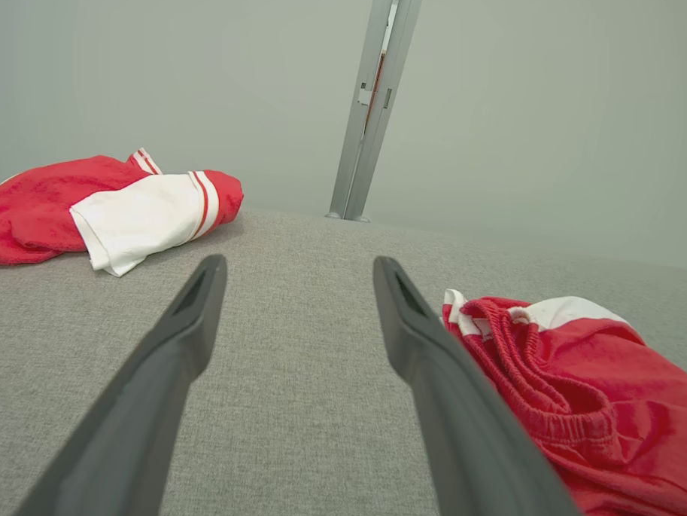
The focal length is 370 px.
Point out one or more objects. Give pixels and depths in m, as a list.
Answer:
- folded garment [618, 410]: 0.234 m

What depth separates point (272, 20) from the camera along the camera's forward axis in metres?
0.601

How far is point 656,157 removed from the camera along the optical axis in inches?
32.08

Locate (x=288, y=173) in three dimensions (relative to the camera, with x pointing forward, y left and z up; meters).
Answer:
(0.742, 0.113, 0.174)

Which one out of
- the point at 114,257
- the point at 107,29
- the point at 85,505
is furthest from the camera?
the point at 107,29

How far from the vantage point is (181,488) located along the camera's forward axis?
0.171m

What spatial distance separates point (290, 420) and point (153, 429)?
0.167m

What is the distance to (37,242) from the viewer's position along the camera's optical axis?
10.63 inches

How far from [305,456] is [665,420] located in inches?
7.86

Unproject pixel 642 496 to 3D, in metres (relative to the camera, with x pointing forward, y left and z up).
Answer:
(0.199, -0.148, -0.119)

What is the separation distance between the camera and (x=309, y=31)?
61.9 cm

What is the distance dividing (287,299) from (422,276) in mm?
146

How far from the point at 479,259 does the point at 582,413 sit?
242 millimetres

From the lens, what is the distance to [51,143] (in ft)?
2.115

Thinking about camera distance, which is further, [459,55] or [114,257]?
[459,55]

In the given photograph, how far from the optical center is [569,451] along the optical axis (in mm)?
213

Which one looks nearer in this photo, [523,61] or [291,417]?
[291,417]

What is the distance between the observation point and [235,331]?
25.9 cm
